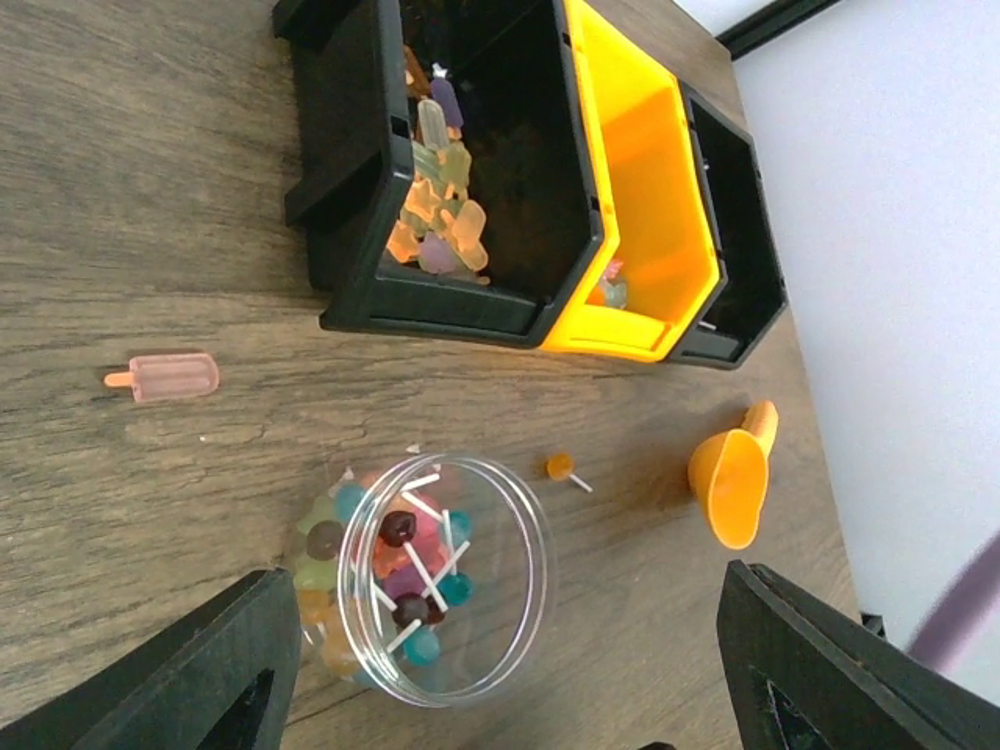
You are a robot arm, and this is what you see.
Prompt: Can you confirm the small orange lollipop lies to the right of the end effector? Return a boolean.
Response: true

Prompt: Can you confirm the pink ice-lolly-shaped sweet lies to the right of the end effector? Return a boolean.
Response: false

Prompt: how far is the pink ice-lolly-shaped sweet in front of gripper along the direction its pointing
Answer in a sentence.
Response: Only counting the approach direction, the pink ice-lolly-shaped sweet is forward of the fingertip plane by 0.116 m.

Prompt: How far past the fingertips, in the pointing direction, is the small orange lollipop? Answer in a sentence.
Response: The approach depth from the fingertips to the small orange lollipop is about 0.216 m.

